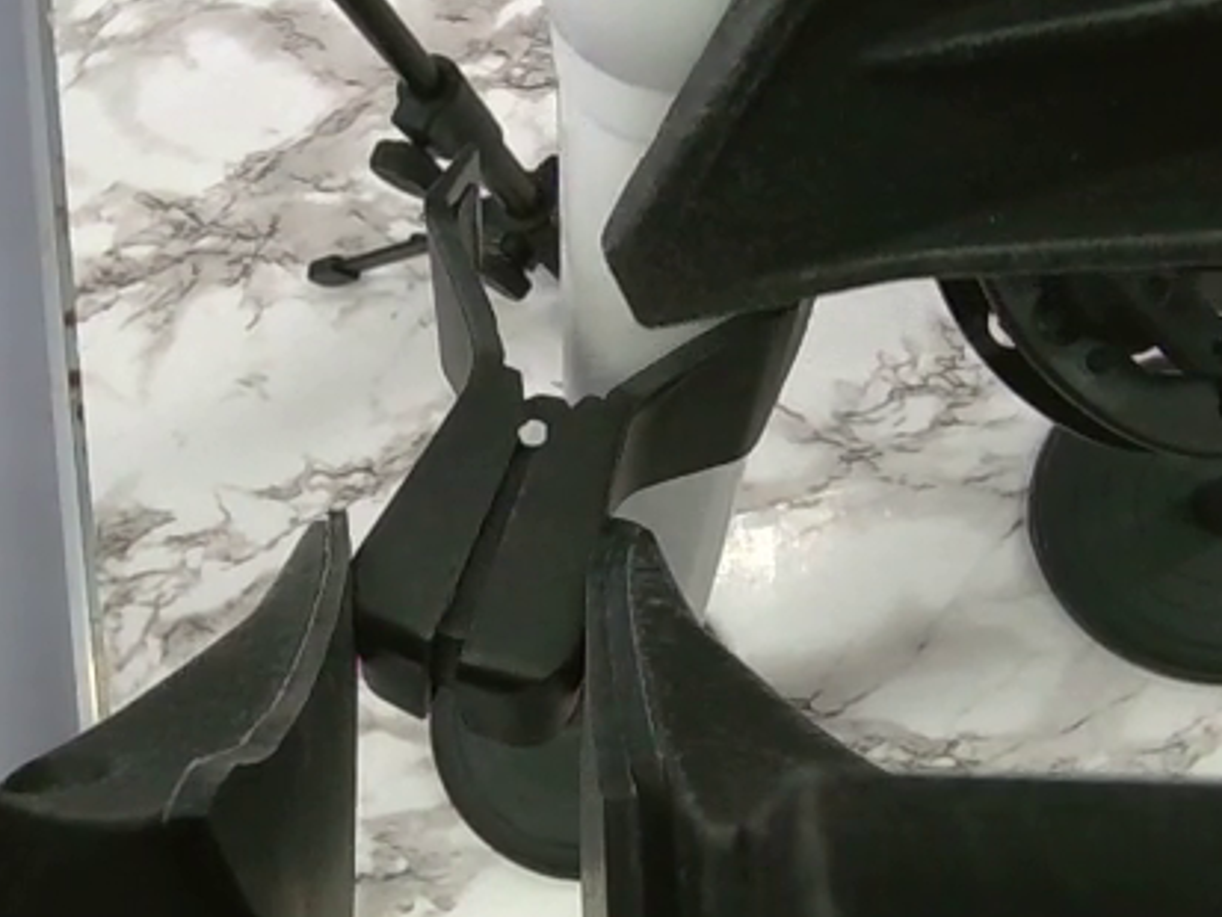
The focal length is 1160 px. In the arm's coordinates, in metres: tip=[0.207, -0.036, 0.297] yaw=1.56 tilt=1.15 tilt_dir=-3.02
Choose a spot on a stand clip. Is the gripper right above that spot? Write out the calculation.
Stand clip: pixel (516, 459)
Going straight down, the gripper lands at: (750, 653)
Error right in the picture: about 0.004 m
Error up in the picture: about 0.012 m
Picture right, in the arm's axes = (cos(yaw), sin(yaw)) = (cos(1.56), sin(1.56)) = (0.011, 1.000)
Picture up, in the arm's axes = (-sin(yaw), cos(yaw)) = (-1.000, 0.011)
Move = error right * picture right + error up * picture up = 0.004 * (0.011, 1.000) + 0.012 * (-1.000, 0.011) = (-0.012, 0.004) m
Goal = tip + move = (0.207, -0.036) + (-0.012, 0.004) = (0.195, -0.032) m
Length of the move = sqrt((-0.012)^2 + 0.004^2) = 0.013 m
Lined up (within 0.02 m)? 0.013 < 0.02, so yes
